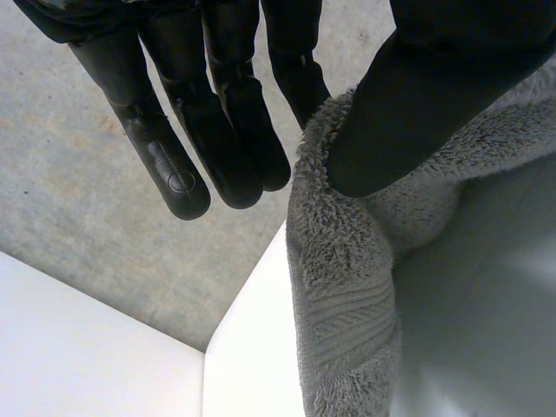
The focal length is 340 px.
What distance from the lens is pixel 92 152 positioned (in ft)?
2.199

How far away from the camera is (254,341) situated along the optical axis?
0.504 m

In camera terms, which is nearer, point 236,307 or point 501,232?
point 501,232

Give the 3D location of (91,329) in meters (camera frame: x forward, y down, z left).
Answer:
(0.603, 0.211, 0.334)

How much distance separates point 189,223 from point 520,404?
0.642 m

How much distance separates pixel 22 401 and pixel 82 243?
333mm

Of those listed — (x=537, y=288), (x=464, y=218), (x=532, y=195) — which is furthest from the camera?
(x=464, y=218)

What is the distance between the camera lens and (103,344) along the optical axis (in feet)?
1.920

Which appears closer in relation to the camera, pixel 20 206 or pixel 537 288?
pixel 537 288

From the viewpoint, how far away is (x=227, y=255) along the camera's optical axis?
0.747m

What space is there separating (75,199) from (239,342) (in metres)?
0.432

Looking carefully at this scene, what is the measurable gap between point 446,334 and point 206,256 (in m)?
0.584

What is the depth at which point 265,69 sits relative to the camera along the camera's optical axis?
0.715m

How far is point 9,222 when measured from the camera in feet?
2.153

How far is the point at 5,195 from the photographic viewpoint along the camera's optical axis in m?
0.650

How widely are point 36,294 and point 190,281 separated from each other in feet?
0.908

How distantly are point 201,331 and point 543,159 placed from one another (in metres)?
0.700

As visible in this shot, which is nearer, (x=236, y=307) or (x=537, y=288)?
(x=537, y=288)

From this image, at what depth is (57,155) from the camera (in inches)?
25.95

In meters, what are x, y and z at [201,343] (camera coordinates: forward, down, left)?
(0.751, 0.292, 0.172)

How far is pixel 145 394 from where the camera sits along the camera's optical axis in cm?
52.4

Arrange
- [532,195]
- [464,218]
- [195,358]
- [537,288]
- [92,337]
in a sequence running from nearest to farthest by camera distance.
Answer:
[537,288] → [532,195] → [464,218] → [92,337] → [195,358]

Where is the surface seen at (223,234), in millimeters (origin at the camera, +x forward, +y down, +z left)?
(740, 49, 120)
